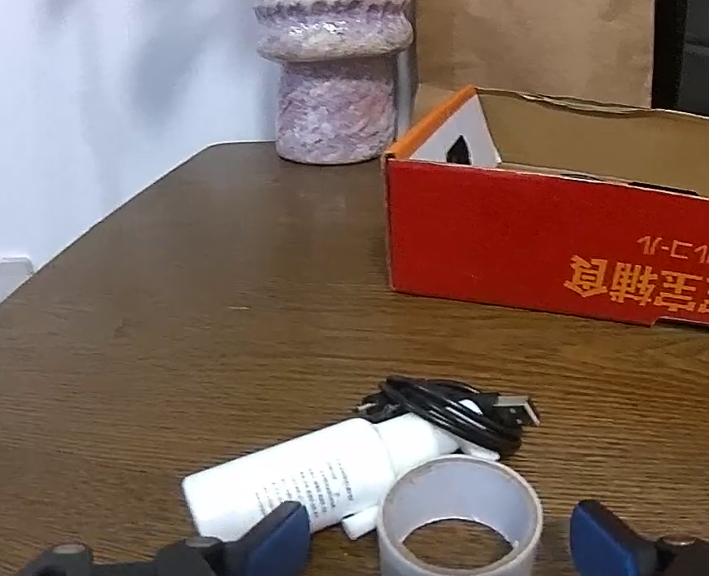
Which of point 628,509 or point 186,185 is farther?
point 186,185

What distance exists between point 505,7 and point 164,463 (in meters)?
0.443

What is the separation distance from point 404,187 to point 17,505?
0.705 feet

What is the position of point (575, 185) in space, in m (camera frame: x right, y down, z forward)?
(0.094, -0.046, 0.249)

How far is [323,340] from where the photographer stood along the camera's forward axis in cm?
28.0

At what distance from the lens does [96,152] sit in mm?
707

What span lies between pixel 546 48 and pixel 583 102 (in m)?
0.065

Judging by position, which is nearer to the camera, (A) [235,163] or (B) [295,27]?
(B) [295,27]

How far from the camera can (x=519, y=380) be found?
0.797 ft

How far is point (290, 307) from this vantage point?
12.14 inches

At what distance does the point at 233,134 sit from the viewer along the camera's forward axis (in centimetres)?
65.5

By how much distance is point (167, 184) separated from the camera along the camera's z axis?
0.513 m

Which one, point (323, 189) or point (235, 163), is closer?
point (323, 189)

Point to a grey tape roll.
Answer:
[457,565]

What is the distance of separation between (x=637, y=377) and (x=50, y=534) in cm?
24.3

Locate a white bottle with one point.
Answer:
(312, 488)

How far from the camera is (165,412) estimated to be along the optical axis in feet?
0.787

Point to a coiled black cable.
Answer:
[457,410]

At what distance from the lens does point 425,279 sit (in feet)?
0.991

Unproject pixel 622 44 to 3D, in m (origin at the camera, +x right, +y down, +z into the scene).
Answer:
(0.216, -0.213, 0.448)
